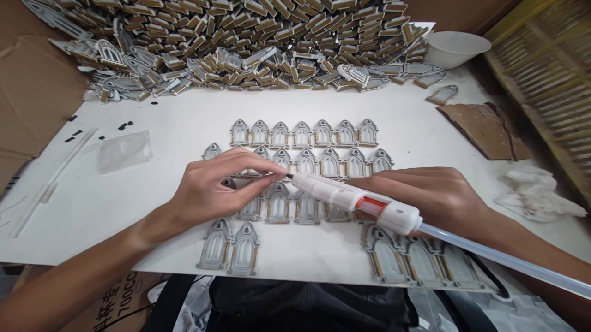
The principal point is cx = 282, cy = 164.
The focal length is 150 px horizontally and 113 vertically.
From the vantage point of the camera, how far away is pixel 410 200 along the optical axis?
0.12 m

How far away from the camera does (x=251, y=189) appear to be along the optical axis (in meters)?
0.17

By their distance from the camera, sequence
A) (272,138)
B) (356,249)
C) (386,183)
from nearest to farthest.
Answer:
(386,183)
(356,249)
(272,138)

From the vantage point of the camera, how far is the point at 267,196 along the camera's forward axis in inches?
8.46

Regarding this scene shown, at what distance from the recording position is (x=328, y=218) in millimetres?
198

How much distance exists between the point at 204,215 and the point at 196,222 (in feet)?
0.07

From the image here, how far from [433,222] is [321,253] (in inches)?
5.28

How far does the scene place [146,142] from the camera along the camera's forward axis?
0.28 metres

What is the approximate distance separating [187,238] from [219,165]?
0.17 m

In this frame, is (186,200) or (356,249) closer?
(186,200)

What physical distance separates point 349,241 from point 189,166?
0.23 m

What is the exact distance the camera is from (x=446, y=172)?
0.14 m

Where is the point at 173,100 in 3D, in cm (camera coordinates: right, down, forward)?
(-24.6, -19.3, 32.9)

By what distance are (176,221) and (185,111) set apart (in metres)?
0.30

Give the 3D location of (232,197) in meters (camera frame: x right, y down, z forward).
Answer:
(-0.053, 0.048, 0.157)

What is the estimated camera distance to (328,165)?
0.24 metres

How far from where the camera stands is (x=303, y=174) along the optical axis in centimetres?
16.5

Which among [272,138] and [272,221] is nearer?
[272,221]

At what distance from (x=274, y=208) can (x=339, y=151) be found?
0.531ft

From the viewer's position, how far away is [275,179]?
17.6cm

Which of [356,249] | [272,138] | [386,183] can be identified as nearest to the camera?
[386,183]

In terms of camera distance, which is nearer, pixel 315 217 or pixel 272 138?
pixel 315 217

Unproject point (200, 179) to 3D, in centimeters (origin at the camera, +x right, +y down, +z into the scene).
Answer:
(-7.2, 1.7, 12.8)
